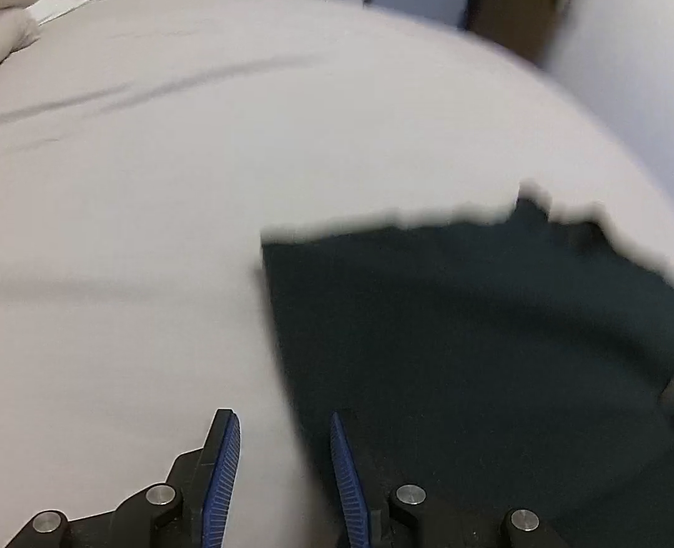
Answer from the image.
Question: Distance of pixel (337, 71) from the lens in centimetres? Tell me briefly.
Answer: 48.4 cm.

Question: Which is closest to the camera between pixel (244, 13) and the smooth pale grey bed sheet at (75, 307)? Tell me briefly.
Answer: Pretty sure it's the smooth pale grey bed sheet at (75, 307).

Question: Camera-wise, pixel (408, 187) or pixel (306, 428), which is closer? Tell me briefly.
Answer: Pixel (306, 428), it seems.

Question: From the camera's point of view, which is nearer: pixel (209, 385) or pixel (327, 199)? Tell me briefly.
Answer: Going with pixel (209, 385).

Question: Find the distance between the smooth pale grey bed sheet at (75, 307) and pixel (8, 245). Answer in centimetres. Tell me briefly.
Answer: Just about 8.3 cm.

